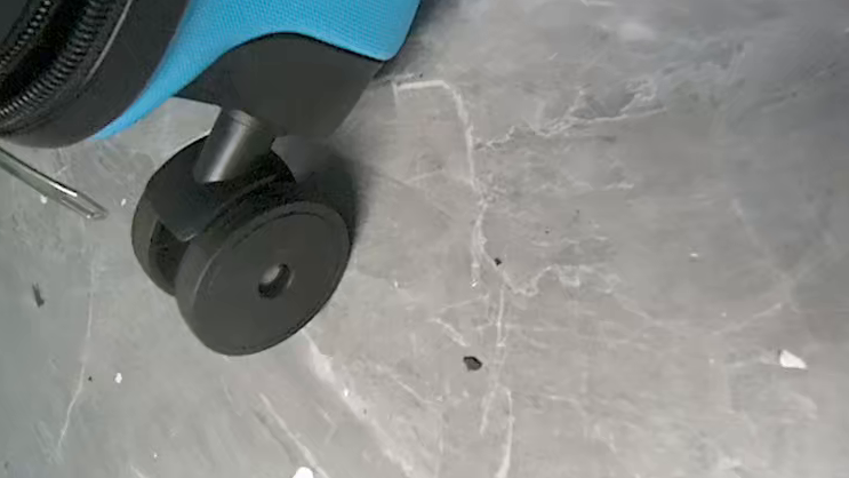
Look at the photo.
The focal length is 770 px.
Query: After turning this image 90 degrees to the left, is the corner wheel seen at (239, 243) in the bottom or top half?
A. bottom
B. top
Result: A.
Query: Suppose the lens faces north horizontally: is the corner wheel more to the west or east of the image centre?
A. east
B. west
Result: B.
